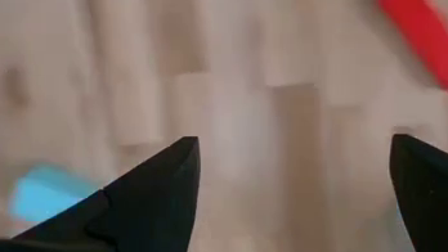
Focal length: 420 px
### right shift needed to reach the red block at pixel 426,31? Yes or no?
yes

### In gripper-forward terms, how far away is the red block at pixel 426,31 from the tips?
approx. 7.9 in

